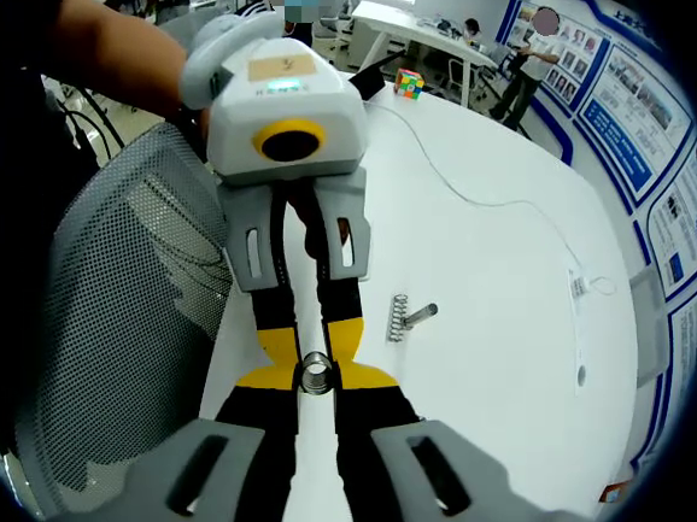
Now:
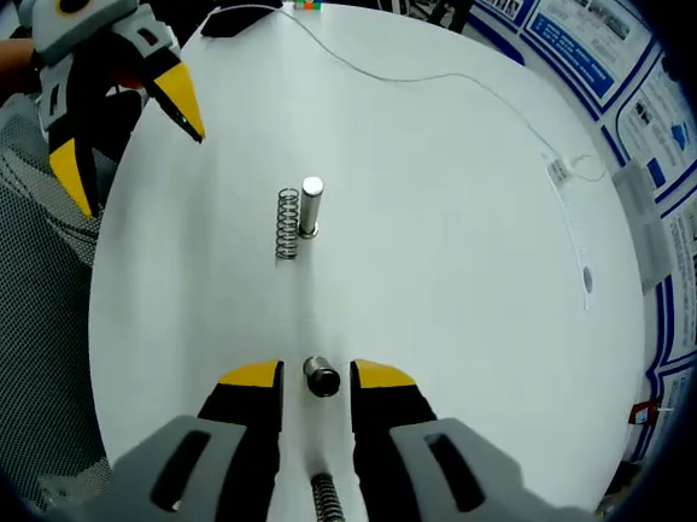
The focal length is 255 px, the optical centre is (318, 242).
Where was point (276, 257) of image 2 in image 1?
[385, 340]
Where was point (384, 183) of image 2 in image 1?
[456, 297]
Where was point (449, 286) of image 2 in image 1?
[481, 372]
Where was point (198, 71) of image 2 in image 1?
hidden
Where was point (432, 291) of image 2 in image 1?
[471, 374]
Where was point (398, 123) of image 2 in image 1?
[472, 246]
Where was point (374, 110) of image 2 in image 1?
[458, 231]
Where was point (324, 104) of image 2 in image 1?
[425, 220]
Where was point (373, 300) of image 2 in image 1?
[436, 376]
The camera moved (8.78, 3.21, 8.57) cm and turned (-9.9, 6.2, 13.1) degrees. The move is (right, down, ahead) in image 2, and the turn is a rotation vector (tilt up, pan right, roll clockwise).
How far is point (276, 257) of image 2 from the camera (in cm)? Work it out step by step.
Match in image 1: (385, 340)
Lens distortion: too large to triangulate
Estimated depth ~ 18.0 cm
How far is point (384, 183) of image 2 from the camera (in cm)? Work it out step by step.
Match in image 1: (456, 297)
Lens distortion: too large to triangulate
Estimated depth ~ 21.2 cm
